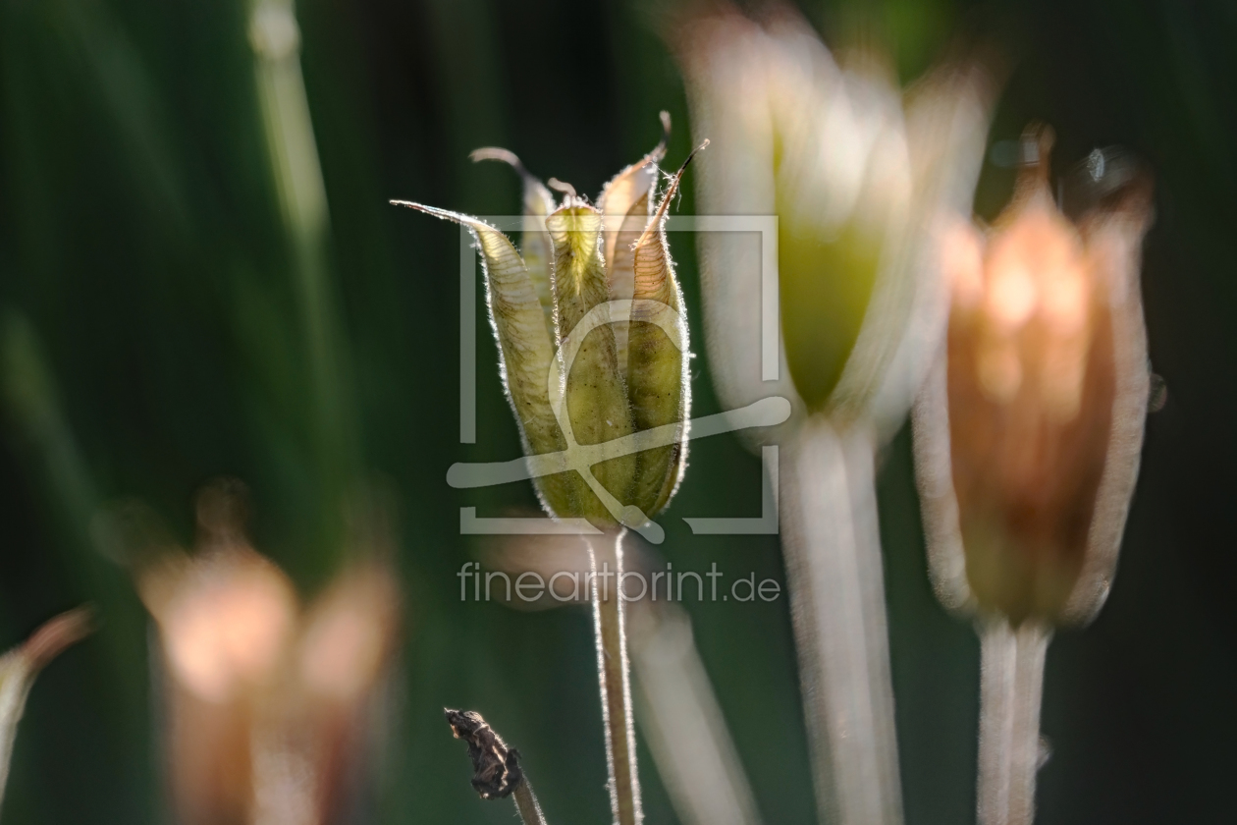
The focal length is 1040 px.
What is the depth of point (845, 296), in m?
0.061
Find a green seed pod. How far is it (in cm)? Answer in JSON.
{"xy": [593, 339], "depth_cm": 5.3}
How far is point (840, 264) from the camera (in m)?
0.061
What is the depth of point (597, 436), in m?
0.053
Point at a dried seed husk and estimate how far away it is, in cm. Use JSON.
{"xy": [1016, 414], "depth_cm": 5.7}
